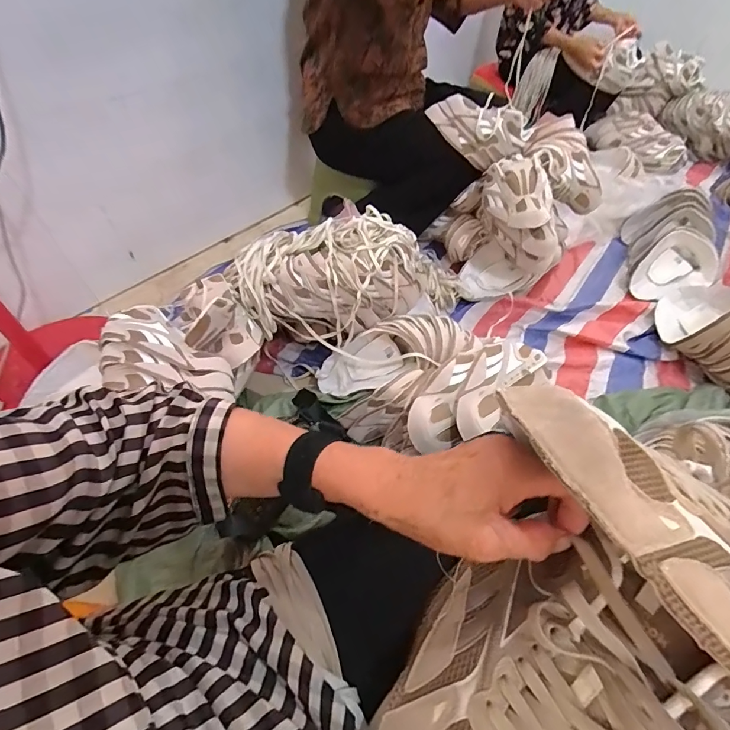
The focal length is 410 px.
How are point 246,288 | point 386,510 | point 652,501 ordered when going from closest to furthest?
point 652,501 < point 386,510 < point 246,288

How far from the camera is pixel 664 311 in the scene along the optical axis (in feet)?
3.611

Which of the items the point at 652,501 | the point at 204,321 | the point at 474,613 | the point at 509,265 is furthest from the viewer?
the point at 509,265

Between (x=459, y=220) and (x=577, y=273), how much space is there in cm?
40.3

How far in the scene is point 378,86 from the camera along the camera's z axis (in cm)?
101.9

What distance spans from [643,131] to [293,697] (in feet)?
6.826

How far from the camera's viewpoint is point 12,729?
0.169 metres

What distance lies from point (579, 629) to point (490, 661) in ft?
0.178

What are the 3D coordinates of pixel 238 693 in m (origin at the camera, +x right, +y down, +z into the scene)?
(-0.082, 0.213, 0.262)

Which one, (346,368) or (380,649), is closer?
(380,649)

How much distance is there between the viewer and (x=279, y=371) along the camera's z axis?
3.366 feet

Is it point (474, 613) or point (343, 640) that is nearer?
point (474, 613)

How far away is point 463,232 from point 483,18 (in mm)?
1184

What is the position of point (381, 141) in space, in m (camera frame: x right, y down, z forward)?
(0.045, -0.619, 1.123)

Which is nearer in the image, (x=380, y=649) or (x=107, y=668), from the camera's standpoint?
(x=107, y=668)

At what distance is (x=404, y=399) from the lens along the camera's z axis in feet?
2.357

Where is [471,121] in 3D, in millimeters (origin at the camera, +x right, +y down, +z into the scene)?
(275, -628, 1045)

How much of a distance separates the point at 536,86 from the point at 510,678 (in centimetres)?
194.5

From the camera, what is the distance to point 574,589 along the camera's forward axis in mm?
215

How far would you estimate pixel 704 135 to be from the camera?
1.679 metres

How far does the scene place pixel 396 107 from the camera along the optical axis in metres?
1.062

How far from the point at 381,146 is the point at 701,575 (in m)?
1.195

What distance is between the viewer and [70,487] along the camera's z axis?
238mm
